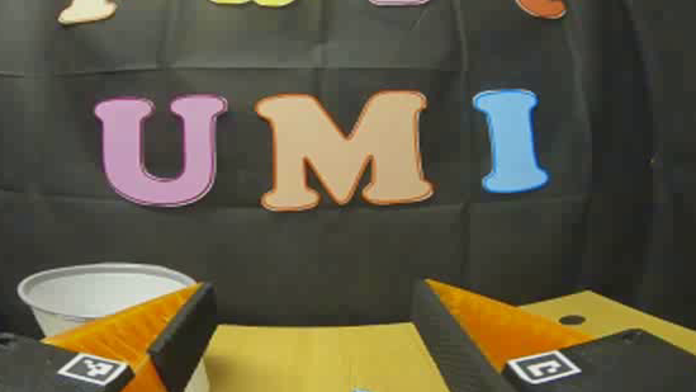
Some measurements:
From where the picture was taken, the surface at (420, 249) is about 65.1 centimeters away.
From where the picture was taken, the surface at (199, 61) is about 58.4 centimeters away.
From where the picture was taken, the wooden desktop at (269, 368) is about 50.1 centimeters away.
